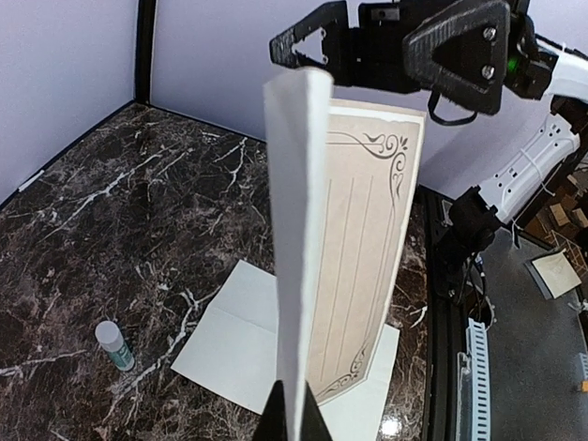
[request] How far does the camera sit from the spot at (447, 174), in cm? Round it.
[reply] Its depth is about 69 cm.
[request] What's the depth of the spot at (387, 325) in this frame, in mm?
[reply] The camera is 436 mm from the spot at (387, 325).
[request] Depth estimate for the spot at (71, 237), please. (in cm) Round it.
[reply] About 39 cm.
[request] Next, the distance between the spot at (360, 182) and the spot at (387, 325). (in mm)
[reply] Around 355 mm.
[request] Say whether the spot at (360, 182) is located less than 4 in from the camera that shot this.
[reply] No
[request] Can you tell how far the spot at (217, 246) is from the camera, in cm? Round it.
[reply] Around 46 cm.
